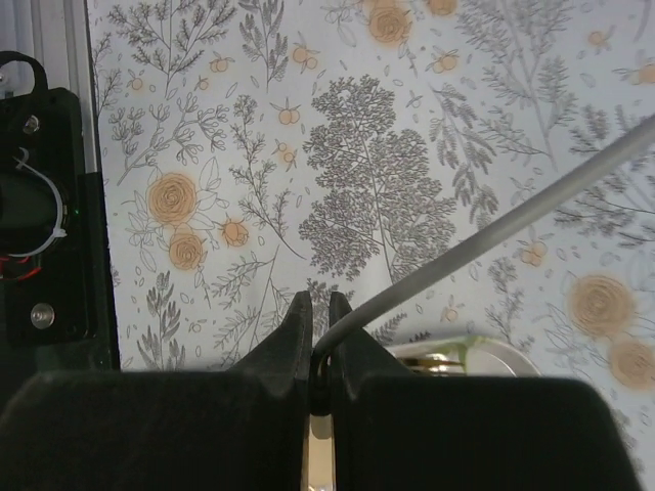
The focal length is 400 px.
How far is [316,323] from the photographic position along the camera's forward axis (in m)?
0.28

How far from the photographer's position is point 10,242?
276 mm

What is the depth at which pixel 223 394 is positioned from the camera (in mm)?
32

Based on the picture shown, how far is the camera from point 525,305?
0.26 meters

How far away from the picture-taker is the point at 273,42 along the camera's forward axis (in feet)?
0.98

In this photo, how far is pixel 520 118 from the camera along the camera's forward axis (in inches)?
10.66

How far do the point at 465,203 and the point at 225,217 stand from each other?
169 millimetres

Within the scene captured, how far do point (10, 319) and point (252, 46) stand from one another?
27.9cm

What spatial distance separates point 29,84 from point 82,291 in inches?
6.99

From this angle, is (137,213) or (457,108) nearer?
(457,108)

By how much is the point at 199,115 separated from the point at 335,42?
114 millimetres

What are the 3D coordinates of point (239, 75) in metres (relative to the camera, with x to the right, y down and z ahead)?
(-0.066, -0.131, 0.299)

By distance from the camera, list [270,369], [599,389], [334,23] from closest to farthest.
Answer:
[270,369]
[599,389]
[334,23]

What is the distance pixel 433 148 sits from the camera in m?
0.28

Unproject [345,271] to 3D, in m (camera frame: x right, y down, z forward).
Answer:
(0.012, 0.015, 0.279)

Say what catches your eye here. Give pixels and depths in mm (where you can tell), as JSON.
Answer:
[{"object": "floral table", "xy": [256, 153], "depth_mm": 294}, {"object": "cable", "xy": [491, 237]}]

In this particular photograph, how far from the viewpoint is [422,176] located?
0.28m

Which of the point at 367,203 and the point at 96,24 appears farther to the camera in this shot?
the point at 96,24
